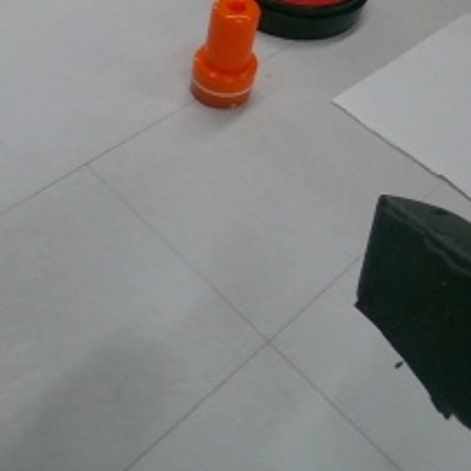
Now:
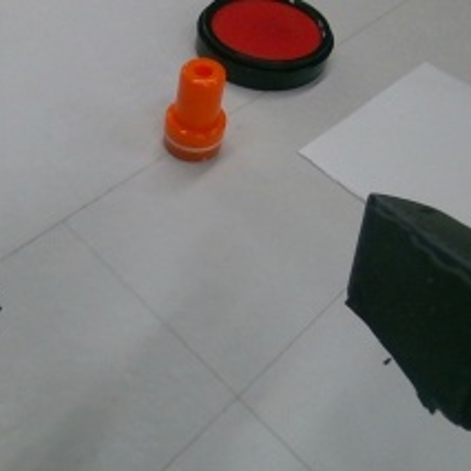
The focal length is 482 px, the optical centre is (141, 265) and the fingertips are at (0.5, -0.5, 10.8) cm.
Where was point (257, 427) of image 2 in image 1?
[289, 373]
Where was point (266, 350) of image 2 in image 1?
[298, 296]
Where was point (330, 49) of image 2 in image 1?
out of view
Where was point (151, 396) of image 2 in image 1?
[177, 339]
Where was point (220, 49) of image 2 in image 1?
out of view
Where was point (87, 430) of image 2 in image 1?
[110, 370]
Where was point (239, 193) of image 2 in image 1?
[270, 140]
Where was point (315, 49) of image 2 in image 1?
out of view
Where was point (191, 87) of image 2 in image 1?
[223, 24]
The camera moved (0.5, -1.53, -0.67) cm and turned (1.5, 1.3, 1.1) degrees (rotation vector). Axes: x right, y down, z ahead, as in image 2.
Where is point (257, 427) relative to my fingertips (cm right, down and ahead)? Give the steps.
In image 1: (289, 373)
Lens distortion: small
Without the rotation = (289, 373) rotated by (-1.5, -1.3, -1.1) degrees = (280, 383)
Parallax in y = 383 - 427 = -44 px
Pixels from centre = 383 - 265 = 118 px
Depth = (focal length * move down - pixels from centre * move ahead) / parallax = (482 * (-1.53) - 118 * (-0.67)) / (-44) = (-737.46 - (-79.06)) / (-44) = -658.4 / (-44) = 15.0 cm
Right of the camera = (x - centre x) * depth / focal length = (257 - 141) * 15.0 / 482 = 3.6 cm
Down from the camera = (y - centre y) * depth / focal length = (427 - 265) * 15.0 / 482 = 5.0 cm
From the fingertips = (right, down, depth) - fingertips = (3.6, 5.0, 15.0) - (0.5, -0.5, 10.8) = (3.1, 5.5, 4.2) cm
Between the fingers? no
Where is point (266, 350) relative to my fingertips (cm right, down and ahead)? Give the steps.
In image 1: (298, 296)
Lens distortion: small
Without the rotation = (298, 296) rotated by (-1.5, -1.3, -1.1) degrees = (287, 306)
Parallax in y = 306 - 350 = -44 px
Pixels from centre = 306 - 265 = 41 px
Depth = (focal length * move down - pixels from centre * move ahead) / parallax = (482 * (-1.53) - 41 * (-0.67)) / (-44) = (-737.46 - (-27.47)) / (-44) = -709.99 / (-44) = 16.1 cm
Right of the camera = (x - centre x) * depth / focal length = (266 - 141) * 16.1 / 482 = 4.2 cm
Down from the camera = (y - centre y) * depth / focal length = (350 - 265) * 16.1 / 482 = 2.8 cm
From the fingertips = (right, down, depth) - fingertips = (4.2, 2.8, 16.1) - (0.5, -0.5, 10.8) = (3.7, 3.3, 5.3) cm
Between the fingers? no
